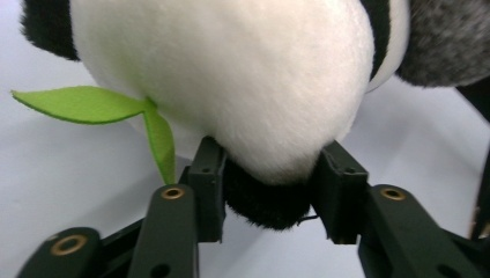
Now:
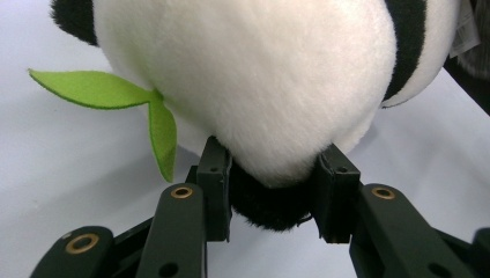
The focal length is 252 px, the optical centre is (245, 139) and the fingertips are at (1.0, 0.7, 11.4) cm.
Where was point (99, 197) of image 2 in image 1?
[88, 200]
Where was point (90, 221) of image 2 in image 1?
[78, 223]
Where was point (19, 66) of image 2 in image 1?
[3, 90]
